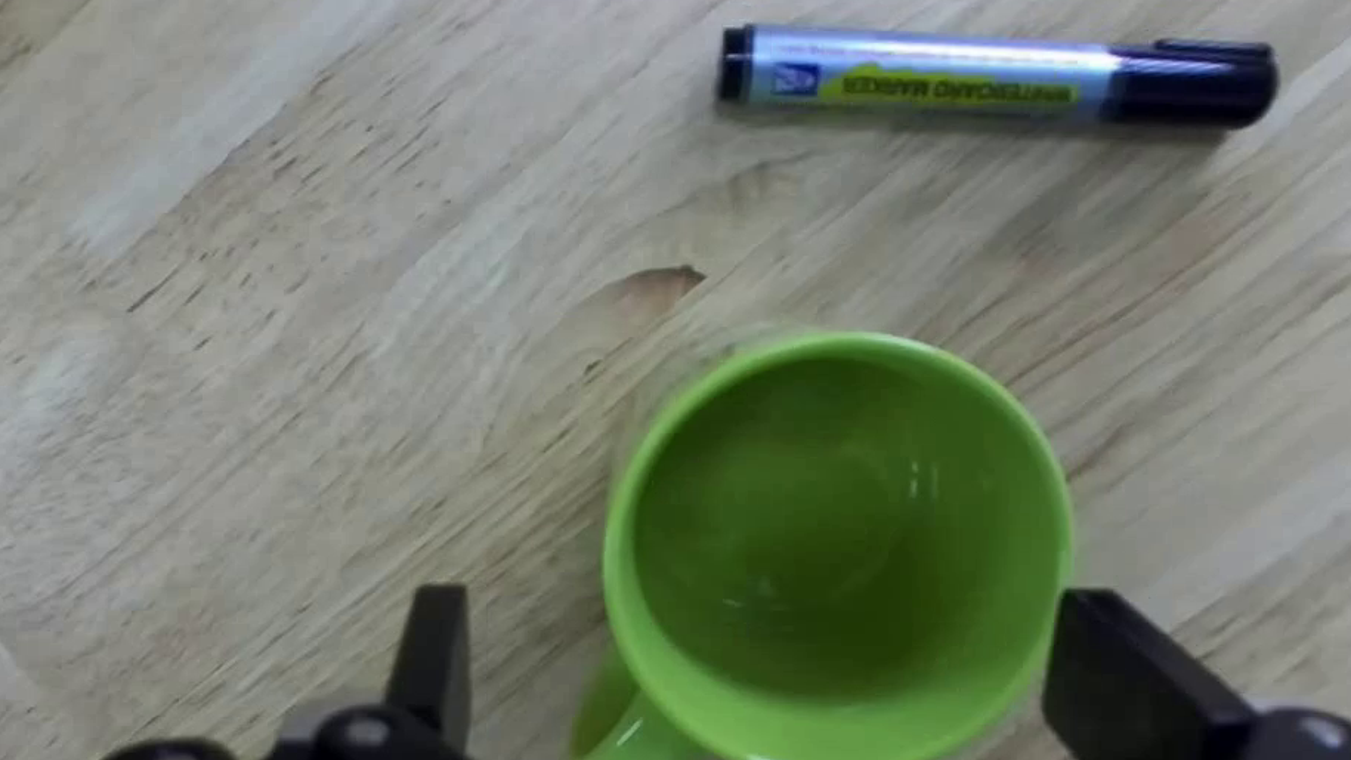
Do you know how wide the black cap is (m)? 0.018
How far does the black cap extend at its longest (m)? 0.037
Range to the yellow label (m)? 0.256
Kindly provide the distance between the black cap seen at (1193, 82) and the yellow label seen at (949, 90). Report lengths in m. 0.055
